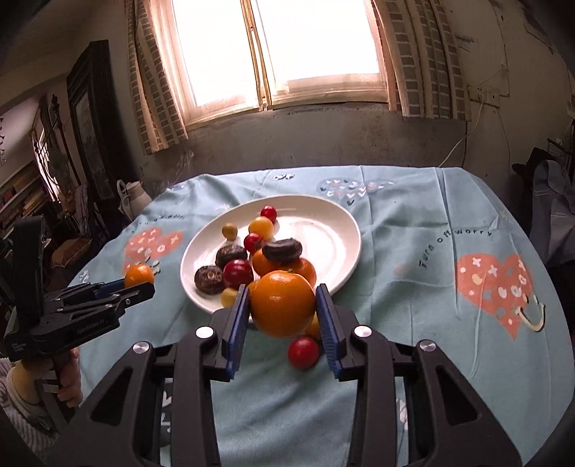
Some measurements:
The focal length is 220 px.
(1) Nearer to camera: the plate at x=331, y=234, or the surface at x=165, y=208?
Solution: The plate at x=331, y=234, by the look of it.
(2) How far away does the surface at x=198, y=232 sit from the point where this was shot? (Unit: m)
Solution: It's roughly 0.358 meters from the lens.
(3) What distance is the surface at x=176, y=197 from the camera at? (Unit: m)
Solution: I'd say 0.587 meters.
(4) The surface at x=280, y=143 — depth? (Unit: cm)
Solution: Approximately 100.8 centimeters.
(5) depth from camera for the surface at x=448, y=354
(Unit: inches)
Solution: Somewhere near 5.5 inches.
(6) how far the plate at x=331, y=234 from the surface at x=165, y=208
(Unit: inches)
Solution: Estimated: 17.9 inches.
